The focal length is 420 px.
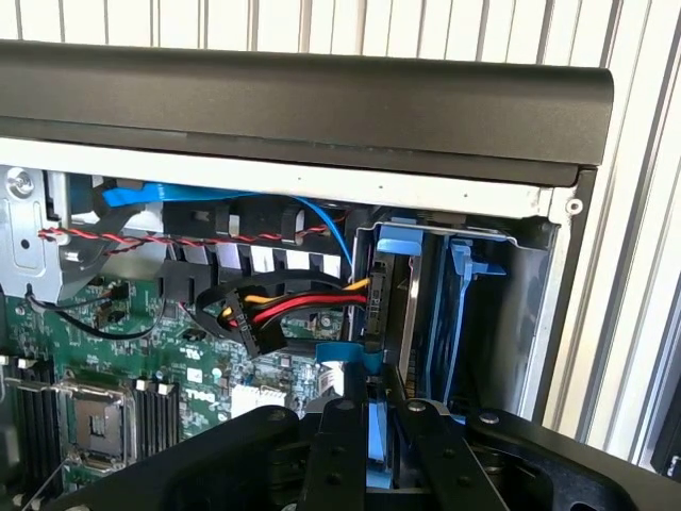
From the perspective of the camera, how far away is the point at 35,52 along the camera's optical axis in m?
0.16

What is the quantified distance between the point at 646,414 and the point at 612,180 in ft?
0.59

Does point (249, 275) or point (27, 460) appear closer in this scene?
point (249, 275)

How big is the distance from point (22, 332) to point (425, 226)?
40.2cm

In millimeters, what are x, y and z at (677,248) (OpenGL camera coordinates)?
(233, 8, -286)

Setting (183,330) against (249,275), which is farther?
(183,330)

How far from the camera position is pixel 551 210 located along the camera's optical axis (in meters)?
0.13

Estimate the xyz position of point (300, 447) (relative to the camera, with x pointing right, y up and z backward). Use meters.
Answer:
(-0.009, -0.044, -0.097)

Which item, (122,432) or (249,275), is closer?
(249,275)

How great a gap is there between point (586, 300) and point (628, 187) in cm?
8.4

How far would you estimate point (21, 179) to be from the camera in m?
0.25

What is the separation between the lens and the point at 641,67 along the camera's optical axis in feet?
0.88

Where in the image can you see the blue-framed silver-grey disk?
(375, 431)

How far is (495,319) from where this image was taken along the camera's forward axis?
21.3cm

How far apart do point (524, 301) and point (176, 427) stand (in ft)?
1.05

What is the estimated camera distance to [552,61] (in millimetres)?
276

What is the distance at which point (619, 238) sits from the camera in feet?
0.96

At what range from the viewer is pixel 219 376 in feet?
1.14
